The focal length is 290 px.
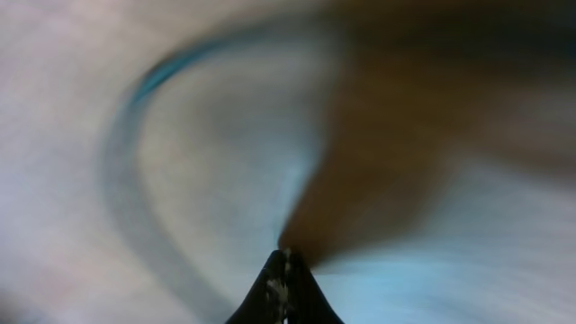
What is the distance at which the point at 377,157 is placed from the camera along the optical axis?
0.066 m

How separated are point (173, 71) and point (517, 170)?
0.079 metres

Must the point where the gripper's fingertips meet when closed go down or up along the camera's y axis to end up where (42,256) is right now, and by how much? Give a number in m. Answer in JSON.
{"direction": "down", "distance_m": 0.019}

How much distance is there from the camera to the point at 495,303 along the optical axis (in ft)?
0.260

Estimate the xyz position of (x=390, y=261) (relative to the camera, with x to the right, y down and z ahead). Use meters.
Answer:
(0.029, 0.028, 0.083)

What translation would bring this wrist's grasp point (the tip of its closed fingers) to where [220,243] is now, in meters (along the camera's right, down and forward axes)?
(-0.023, -0.005, 0.008)

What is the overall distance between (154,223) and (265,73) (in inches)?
3.02

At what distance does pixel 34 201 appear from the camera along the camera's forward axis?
0.129 meters

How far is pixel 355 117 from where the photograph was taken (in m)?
0.063

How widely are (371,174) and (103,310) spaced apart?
19.2 centimetres

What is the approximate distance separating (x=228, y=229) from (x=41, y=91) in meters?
0.072

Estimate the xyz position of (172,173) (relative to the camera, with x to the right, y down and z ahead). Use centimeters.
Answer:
(-3.6, 0.3, 9.1)

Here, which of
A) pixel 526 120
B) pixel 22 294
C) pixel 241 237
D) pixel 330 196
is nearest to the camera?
pixel 526 120

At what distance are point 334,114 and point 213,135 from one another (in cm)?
3.3

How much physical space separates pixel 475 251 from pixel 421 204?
0.76 inches

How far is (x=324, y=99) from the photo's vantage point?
0.063 metres

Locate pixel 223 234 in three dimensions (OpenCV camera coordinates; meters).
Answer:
(-0.022, 0.024, 0.099)

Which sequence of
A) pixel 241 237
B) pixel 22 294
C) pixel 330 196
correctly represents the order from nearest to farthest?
pixel 330 196 < pixel 241 237 < pixel 22 294

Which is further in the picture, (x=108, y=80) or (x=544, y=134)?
(x=108, y=80)

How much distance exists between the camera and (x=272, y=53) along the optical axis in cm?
6.1

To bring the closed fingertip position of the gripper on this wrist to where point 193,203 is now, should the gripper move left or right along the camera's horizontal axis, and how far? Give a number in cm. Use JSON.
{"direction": "left", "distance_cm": 3.0}

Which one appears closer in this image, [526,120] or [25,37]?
[526,120]

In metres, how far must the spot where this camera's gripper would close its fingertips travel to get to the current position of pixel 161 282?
0.072

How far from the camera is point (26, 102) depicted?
9.4 centimetres

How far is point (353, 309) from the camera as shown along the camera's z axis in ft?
0.328

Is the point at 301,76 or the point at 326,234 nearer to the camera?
the point at 301,76

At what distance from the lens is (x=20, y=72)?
88 millimetres
